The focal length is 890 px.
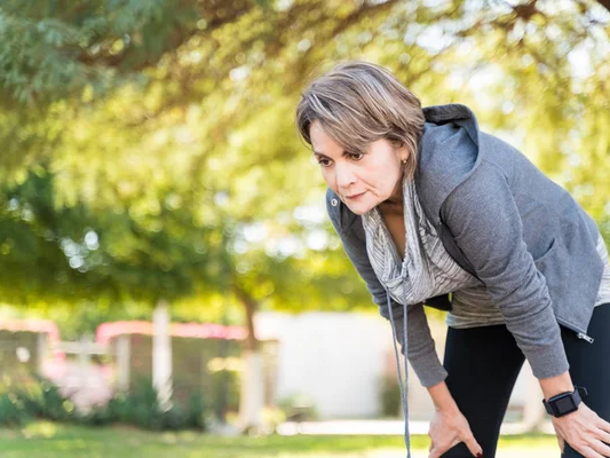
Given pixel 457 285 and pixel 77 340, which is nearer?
pixel 457 285

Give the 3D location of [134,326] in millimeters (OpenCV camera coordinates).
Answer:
(-2959, 1698, 15530)

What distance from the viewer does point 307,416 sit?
17486 millimetres

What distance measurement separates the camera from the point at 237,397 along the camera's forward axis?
1589cm

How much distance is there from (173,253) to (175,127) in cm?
435

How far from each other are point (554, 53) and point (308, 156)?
327cm

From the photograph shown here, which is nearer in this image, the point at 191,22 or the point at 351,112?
the point at 351,112

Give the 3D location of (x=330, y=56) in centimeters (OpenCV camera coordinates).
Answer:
(13, -89, 460)

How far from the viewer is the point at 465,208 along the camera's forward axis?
5.52 ft

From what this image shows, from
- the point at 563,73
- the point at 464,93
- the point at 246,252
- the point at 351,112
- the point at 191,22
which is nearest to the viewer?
the point at 351,112

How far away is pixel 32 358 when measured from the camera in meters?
11.8

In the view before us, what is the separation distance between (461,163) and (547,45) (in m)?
2.81

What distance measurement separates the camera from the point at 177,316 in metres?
19.7

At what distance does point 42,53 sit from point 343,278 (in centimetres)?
891

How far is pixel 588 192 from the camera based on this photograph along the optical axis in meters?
5.81

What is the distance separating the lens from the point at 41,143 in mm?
3861

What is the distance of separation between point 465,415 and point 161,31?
195 cm

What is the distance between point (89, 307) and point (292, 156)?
18.3ft

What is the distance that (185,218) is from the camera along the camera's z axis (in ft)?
31.6

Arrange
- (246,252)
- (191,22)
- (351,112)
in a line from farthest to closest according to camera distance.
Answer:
1. (246,252)
2. (191,22)
3. (351,112)

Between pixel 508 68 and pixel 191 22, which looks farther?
pixel 508 68

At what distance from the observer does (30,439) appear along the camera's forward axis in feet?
26.8

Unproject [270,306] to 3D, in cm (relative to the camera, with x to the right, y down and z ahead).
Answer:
(-51, 114, 1318)
